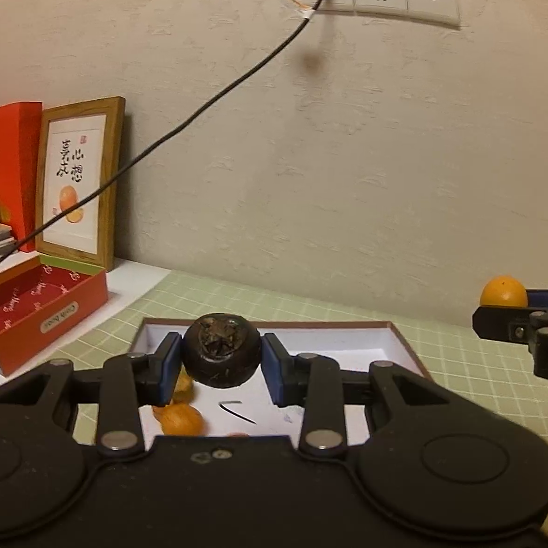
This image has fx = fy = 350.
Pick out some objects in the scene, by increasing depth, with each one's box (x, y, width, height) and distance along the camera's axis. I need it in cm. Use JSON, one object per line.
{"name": "orange fruit", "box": [480, 275, 48, 32], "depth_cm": 14.9}
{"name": "orange fruit", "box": [159, 403, 46, 33], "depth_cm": 28.4}
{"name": "white tray", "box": [130, 319, 300, 129], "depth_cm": 43.1}
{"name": "wooden picture frame", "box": [35, 96, 90, 175], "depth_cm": 65.8}
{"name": "orange fruit", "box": [59, 185, 19, 26], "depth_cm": 68.9}

